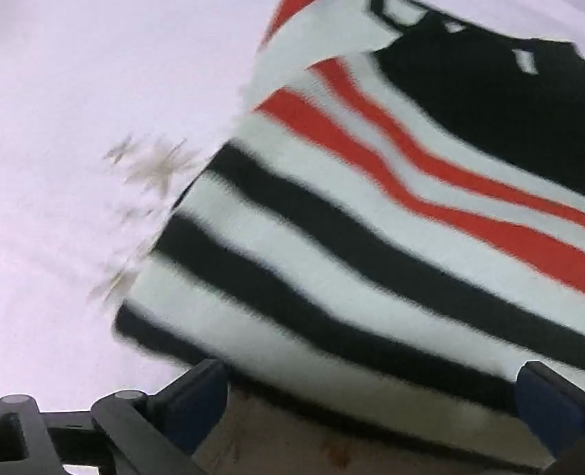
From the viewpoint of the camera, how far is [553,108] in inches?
11.08

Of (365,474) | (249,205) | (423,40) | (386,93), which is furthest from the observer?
(423,40)

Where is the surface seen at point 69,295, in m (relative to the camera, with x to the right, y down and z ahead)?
(-0.085, 0.021, 0.181)

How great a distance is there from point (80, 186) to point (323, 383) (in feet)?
0.422

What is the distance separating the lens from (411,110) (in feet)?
0.801

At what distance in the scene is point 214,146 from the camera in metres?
0.232

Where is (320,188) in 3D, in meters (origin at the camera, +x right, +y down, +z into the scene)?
(0.011, -0.019, 0.198)

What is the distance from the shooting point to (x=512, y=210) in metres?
0.217

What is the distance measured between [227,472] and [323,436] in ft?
0.117

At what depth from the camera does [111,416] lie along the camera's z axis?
93 millimetres

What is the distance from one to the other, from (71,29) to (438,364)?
0.832 feet

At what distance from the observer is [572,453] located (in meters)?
0.070

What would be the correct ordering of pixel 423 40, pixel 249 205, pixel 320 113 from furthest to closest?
pixel 423 40, pixel 320 113, pixel 249 205

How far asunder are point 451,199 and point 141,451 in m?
0.173

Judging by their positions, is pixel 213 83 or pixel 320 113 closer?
pixel 320 113

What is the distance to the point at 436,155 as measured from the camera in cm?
23.3

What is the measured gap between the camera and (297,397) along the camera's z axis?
17.1 cm

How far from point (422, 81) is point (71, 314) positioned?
0.663 ft

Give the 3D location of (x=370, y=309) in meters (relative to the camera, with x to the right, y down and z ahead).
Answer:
(0.028, 0.026, 0.184)

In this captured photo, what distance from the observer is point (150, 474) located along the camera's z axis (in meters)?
0.074

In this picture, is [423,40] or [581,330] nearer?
[581,330]

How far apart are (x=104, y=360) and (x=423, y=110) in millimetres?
186

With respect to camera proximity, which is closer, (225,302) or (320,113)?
(225,302)
